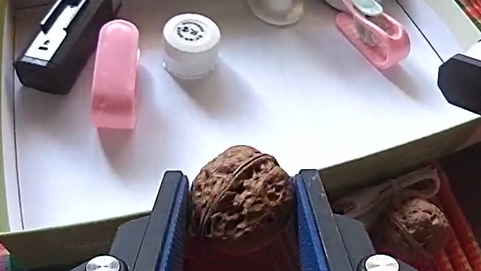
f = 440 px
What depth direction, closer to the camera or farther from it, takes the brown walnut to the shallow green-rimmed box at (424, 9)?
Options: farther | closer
farther
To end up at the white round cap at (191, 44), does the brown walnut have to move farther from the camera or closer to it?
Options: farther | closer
farther
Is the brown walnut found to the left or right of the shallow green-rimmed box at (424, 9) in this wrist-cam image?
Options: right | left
left
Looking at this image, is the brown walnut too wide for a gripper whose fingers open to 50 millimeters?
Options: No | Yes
No
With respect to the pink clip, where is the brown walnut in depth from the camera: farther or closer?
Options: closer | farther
closer
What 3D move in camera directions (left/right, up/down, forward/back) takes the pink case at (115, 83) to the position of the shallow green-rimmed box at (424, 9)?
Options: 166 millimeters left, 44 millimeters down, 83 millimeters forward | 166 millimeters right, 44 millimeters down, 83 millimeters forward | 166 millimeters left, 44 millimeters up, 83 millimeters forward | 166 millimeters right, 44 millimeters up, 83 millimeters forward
166 millimeters right, 44 millimeters up, 83 millimeters forward
